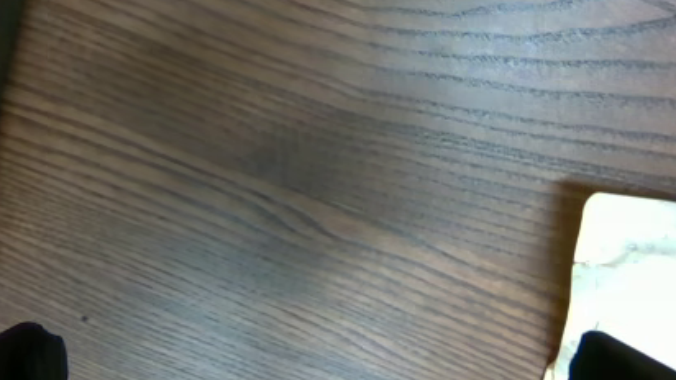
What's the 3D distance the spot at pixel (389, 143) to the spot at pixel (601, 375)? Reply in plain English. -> Taking depth into account, the spot at pixel (389, 143) and the spot at pixel (601, 375) are 14.9 cm apart.
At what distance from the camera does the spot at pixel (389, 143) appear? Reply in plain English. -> The z-distance from the camera to the spot at pixel (389, 143) is 22.8 cm.
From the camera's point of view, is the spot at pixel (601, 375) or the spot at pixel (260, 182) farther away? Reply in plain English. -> Between the spot at pixel (260, 182) and the spot at pixel (601, 375), the object deeper in the scene is the spot at pixel (260, 182).
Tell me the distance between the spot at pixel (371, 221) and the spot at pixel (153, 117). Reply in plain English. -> The estimated distance from the spot at pixel (153, 117) to the spot at pixel (371, 221) is 10.6 cm.
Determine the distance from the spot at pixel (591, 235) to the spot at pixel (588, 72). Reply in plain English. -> From the spot at pixel (591, 235) to the spot at pixel (588, 72) it is 6.8 cm.
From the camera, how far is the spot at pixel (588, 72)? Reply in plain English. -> The spot at pixel (588, 72) has a depth from the camera of 22.0 cm.
